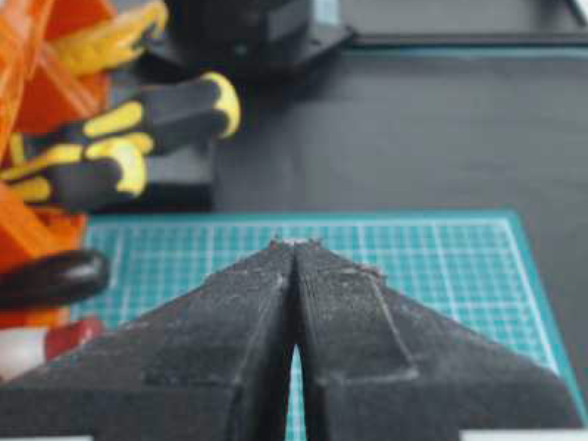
What depth would a depth sensor at the camera report for the surface at column 493, row 399 in cm?
Answer:
About 7.6 cm from the camera.
What depth would a depth sensor at the camera report for the surface at column 554, row 394 in cm?
Answer:
About 7.6 cm from the camera.
What depth would a depth sensor at the camera report for the surface at column 547, row 130 in cm?
Answer:
About 70.9 cm from the camera.
What depth would a depth sensor at the camera report for the surface at column 180, row 262 in cm?
Answer:
About 59.0 cm from the camera.
What depth would a depth sensor at the camera report for the surface at column 193, row 221 in cm?
Answer:
About 62.0 cm from the camera.
What depth would a depth sensor at the camera report for the surface at column 375, row 196 in cm?
Answer:
About 64.3 cm from the camera.
Tell me the distance from the viewpoint to the surface at column 172, row 53. In cm, please.
Answer:
It's roughly 73.9 cm from the lens.
